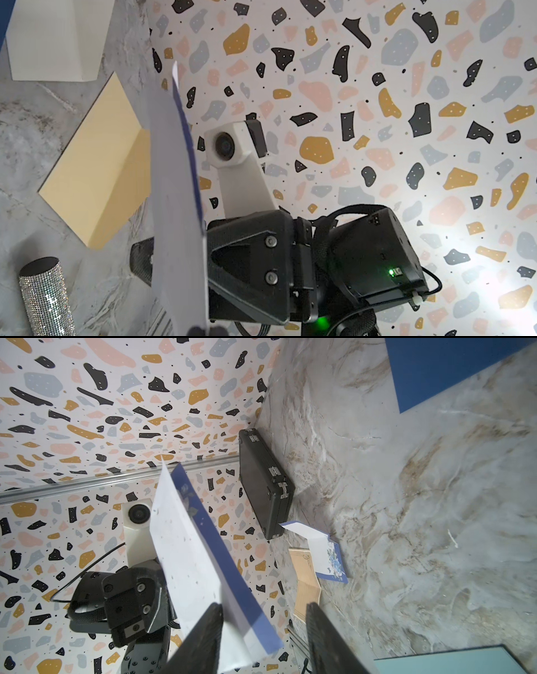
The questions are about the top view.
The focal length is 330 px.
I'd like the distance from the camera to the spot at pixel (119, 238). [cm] 48.2cm
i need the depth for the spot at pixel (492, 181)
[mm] 679mm
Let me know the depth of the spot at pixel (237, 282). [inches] 7.5in
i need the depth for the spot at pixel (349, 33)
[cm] 61.7cm
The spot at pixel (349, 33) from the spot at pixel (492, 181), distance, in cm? 35.4cm
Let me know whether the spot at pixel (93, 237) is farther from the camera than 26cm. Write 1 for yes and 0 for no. 1
